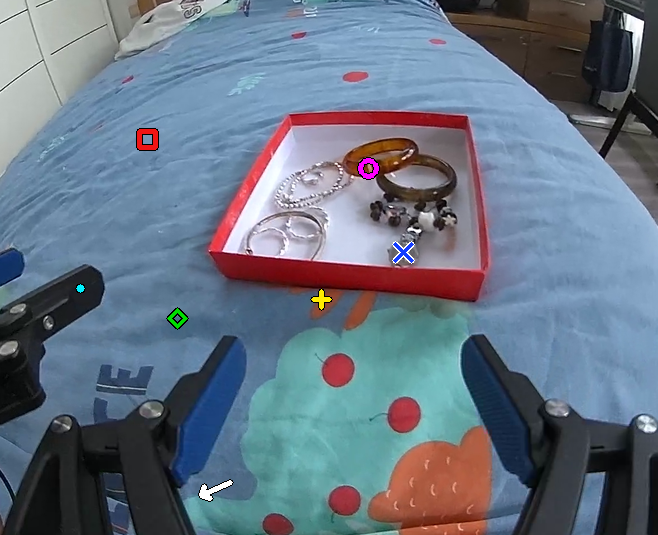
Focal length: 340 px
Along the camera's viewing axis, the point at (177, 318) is 258mm out.
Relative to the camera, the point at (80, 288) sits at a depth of 113mm.
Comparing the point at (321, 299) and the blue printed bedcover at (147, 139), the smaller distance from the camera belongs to the point at (321, 299).
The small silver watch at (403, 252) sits 256mm from the camera.
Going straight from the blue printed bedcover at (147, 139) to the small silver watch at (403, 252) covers 444mm.
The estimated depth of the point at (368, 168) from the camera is 314mm.
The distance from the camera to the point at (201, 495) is 180mm.
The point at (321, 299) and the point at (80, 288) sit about 165mm from each other.
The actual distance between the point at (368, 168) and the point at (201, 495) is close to 306mm.
